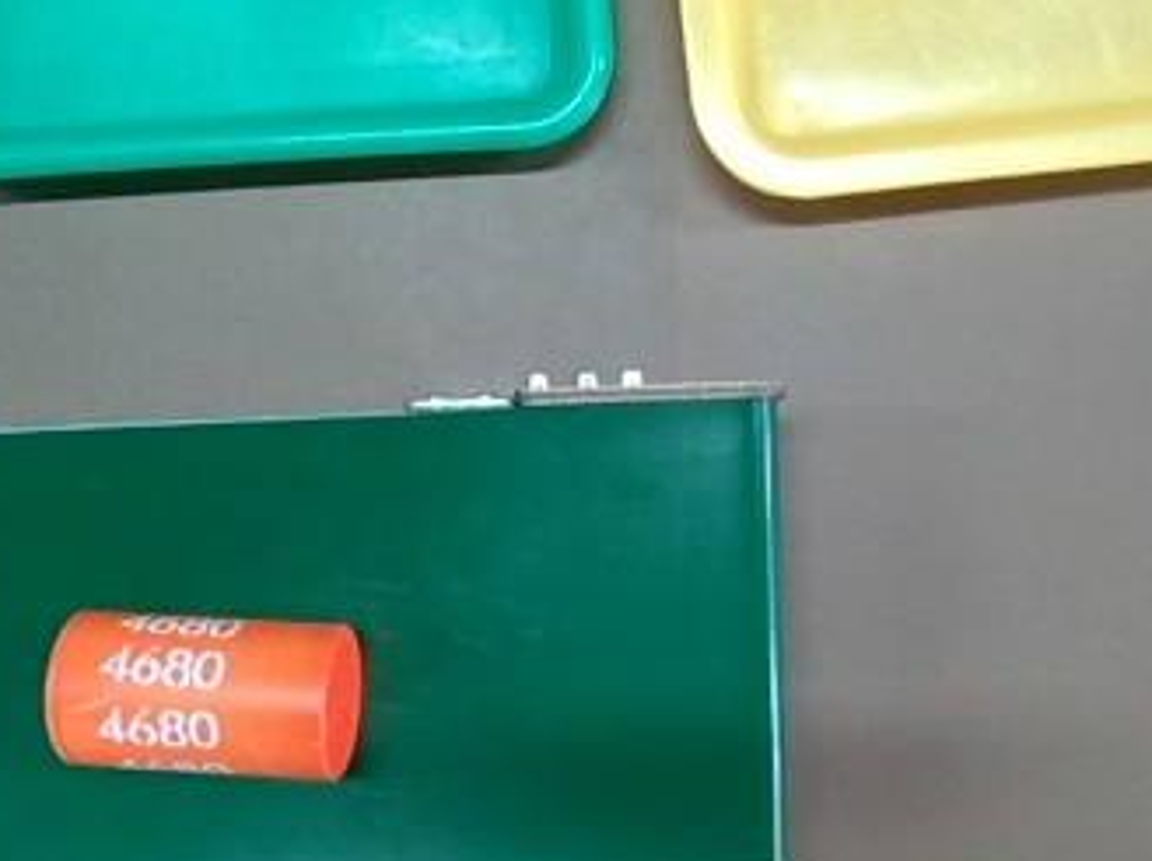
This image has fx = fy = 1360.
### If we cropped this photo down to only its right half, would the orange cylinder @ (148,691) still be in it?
no

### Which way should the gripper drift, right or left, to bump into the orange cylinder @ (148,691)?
left

